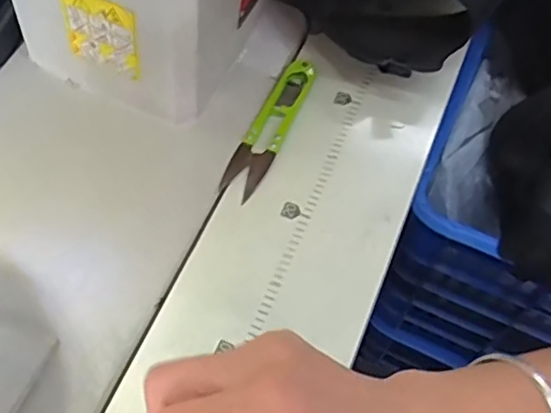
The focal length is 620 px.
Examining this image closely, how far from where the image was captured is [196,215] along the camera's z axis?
1.281 feet

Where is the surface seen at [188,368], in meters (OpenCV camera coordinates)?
(-0.033, 0.062, 0.236)

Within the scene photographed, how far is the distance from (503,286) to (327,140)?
1.011 feet

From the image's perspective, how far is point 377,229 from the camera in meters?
0.390

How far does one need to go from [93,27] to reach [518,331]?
54.8 cm

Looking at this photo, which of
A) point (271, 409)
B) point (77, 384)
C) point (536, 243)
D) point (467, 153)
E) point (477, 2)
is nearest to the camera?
point (271, 409)

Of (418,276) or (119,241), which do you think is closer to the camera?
(119,241)

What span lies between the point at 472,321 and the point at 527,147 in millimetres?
208

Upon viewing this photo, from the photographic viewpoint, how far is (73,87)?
1.370 ft

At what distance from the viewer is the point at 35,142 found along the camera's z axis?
0.394 m

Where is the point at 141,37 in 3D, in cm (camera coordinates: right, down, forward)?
(-7.7, -9.8, 35.2)

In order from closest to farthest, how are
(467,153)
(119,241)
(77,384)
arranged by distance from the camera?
(77,384) → (119,241) → (467,153)

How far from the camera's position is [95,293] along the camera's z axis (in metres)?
0.357

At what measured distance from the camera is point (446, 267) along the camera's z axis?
0.646 meters

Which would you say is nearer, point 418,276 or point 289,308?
point 289,308

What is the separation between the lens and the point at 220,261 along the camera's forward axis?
1.240ft

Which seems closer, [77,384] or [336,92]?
[77,384]

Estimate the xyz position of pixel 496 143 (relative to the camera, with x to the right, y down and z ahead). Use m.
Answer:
(0.249, -0.071, 0.708)

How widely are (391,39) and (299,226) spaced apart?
161mm

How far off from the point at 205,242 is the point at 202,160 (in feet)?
0.192

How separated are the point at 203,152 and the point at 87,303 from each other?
12.4 centimetres

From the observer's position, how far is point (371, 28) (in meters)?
0.460

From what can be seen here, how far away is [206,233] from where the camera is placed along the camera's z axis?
38.7 centimetres
